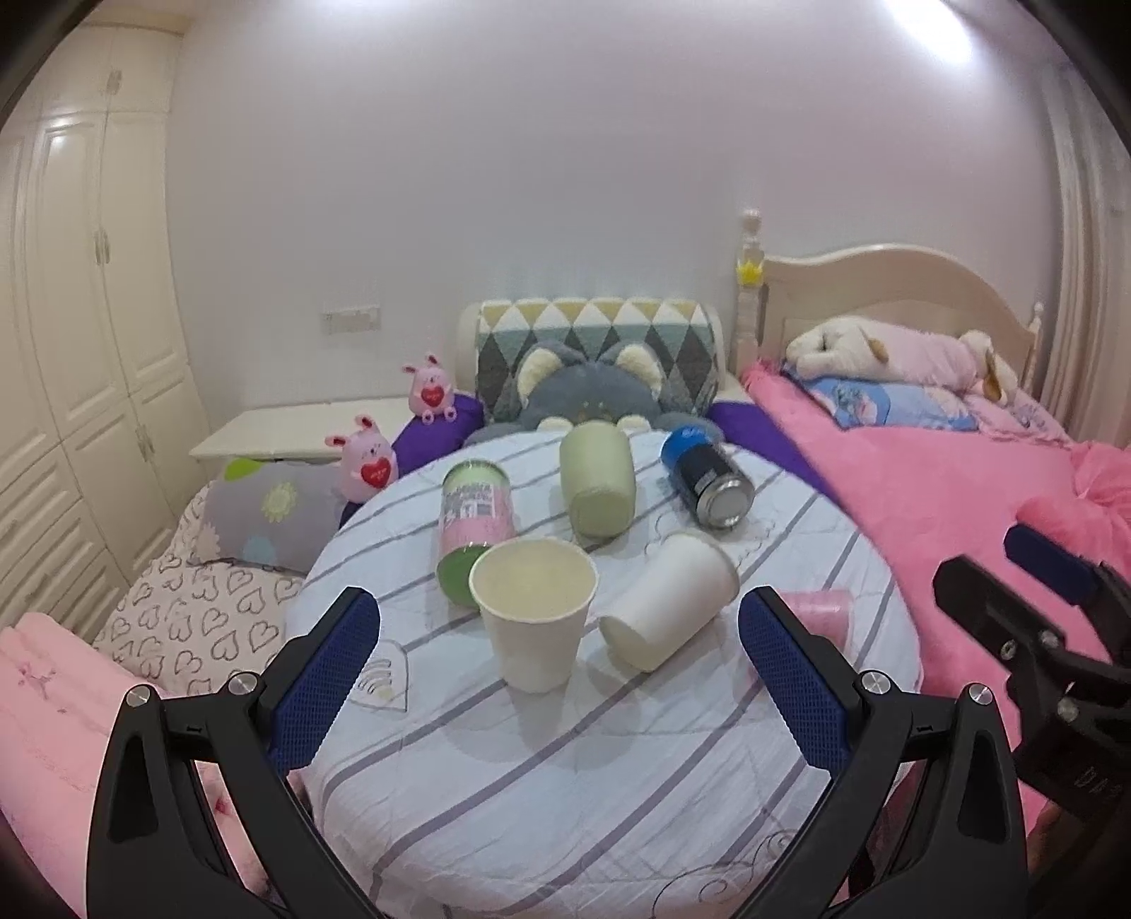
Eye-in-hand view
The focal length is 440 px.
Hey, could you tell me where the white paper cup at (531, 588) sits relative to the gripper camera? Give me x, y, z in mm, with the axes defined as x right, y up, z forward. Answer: (-14, -71, 246)
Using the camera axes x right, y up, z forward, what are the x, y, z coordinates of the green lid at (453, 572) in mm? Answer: (-74, -78, 303)
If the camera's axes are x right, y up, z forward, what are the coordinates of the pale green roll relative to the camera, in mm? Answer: (38, -10, 387)
